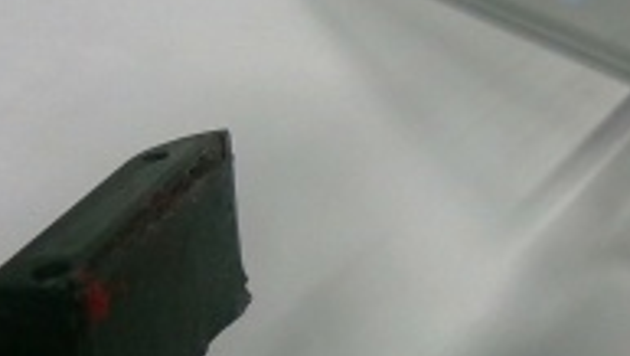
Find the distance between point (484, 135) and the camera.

Approximately 148 millimetres.

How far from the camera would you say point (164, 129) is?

Approximately 143 millimetres.

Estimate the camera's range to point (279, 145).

Approximately 143 millimetres.

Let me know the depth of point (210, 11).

Approximately 160 millimetres.

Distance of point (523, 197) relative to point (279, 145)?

Approximately 50 millimetres.

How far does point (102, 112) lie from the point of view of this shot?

Approximately 144 millimetres.

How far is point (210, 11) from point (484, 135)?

Approximately 65 millimetres.

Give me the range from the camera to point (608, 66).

Approximately 161 millimetres.

